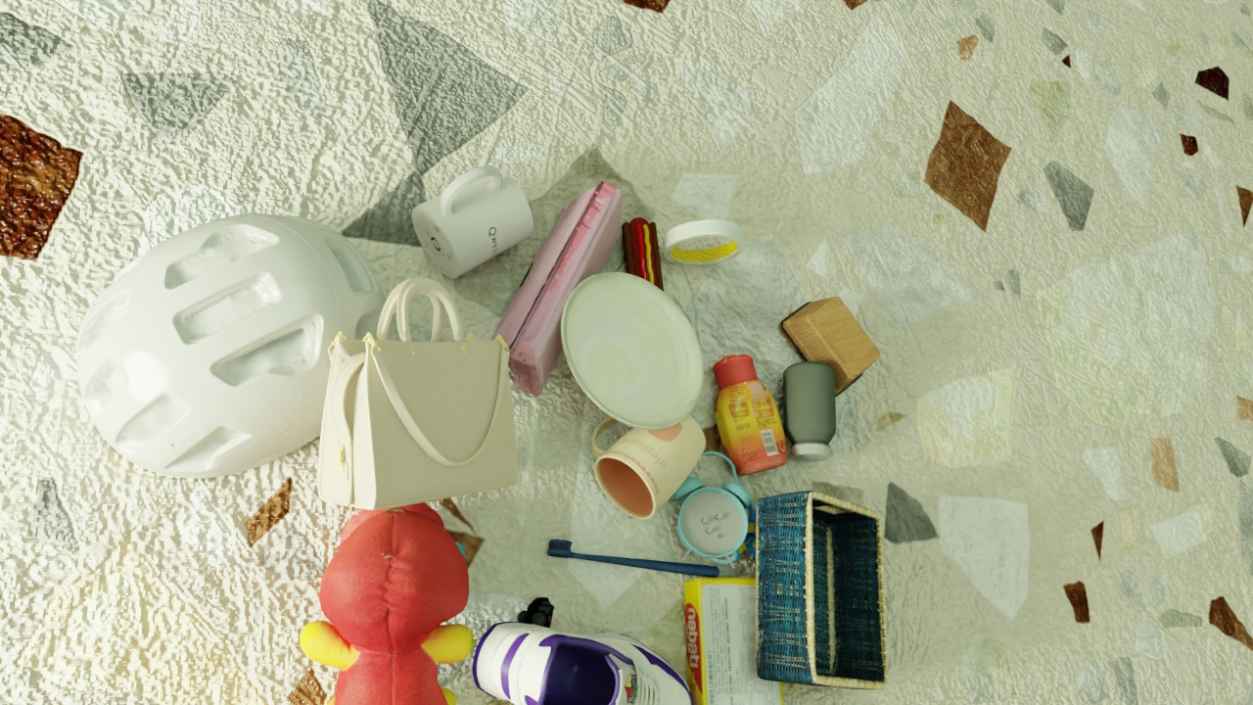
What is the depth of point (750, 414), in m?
0.990
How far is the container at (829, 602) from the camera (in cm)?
94.1
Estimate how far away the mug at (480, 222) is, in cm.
93.5
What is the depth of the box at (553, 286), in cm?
96.3
